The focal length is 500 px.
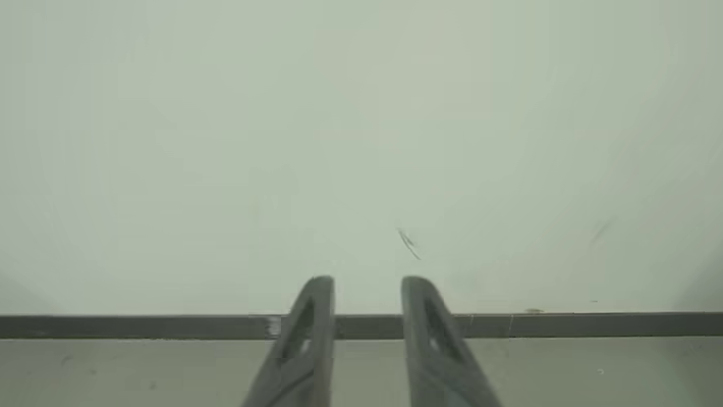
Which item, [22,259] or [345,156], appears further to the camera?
[22,259]

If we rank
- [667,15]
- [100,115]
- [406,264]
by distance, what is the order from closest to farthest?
[667,15] → [100,115] → [406,264]

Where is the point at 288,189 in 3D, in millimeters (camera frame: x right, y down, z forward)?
(-89, -16, 611)

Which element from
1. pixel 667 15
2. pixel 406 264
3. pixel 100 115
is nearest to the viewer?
pixel 667 15

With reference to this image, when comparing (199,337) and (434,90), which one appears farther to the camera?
(199,337)

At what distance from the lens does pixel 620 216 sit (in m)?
0.615

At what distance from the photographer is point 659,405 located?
0.602 m

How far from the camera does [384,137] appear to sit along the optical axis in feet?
1.879

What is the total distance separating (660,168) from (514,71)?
223 millimetres

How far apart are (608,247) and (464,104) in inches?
11.11

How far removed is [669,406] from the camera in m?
0.602

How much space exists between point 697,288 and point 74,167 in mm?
835

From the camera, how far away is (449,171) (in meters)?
0.593

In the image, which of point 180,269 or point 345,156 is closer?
point 345,156

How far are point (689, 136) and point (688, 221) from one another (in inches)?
4.85

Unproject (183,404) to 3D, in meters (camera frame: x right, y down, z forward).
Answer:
(-0.230, 0.261, 0.634)

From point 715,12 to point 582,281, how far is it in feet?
1.164

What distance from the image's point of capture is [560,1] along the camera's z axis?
493 mm

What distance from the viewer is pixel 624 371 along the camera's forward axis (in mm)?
652

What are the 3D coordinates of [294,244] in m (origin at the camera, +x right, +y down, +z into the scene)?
(-0.087, 0.055, 0.652)

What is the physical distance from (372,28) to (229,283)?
0.388 meters

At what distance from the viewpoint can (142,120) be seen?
572mm

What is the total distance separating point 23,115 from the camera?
57.1cm
